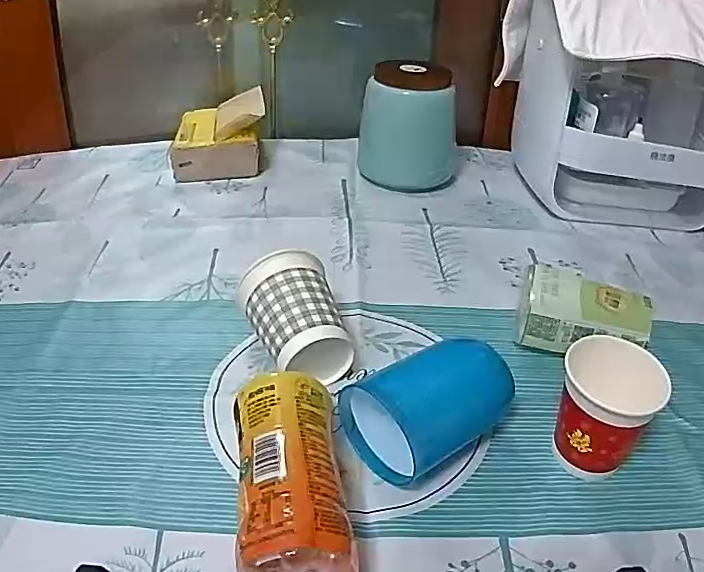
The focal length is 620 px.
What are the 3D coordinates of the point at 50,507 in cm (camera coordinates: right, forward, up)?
(-19.3, 33.8, -13.3)

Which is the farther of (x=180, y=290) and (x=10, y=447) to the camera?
(x=180, y=290)

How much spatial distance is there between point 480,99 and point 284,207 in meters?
0.37

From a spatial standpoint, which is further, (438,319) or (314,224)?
(314,224)

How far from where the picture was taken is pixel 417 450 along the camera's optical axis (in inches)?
13.39

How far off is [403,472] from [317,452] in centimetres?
7.4

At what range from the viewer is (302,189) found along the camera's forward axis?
2.281 feet

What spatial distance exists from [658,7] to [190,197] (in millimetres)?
541

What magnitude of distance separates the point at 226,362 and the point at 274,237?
0.19 m

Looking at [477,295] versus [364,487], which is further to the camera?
[477,295]

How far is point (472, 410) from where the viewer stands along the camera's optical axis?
367mm

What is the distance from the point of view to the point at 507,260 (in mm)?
591

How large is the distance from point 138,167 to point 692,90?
0.67m

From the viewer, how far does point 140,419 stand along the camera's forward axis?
1.325ft

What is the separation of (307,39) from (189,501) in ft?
2.10

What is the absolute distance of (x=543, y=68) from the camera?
0.62 m

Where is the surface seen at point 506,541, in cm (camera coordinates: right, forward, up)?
(9.3, 33.6, -15.0)

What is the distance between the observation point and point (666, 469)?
0.38 metres

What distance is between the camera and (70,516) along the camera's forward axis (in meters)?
0.33

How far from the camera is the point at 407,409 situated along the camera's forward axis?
0.34 metres

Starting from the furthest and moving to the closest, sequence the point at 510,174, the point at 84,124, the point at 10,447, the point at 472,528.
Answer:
the point at 84,124, the point at 510,174, the point at 10,447, the point at 472,528

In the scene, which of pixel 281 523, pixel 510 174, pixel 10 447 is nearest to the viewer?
pixel 281 523

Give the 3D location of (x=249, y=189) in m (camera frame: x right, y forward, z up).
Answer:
(-0.115, 0.690, 0.112)
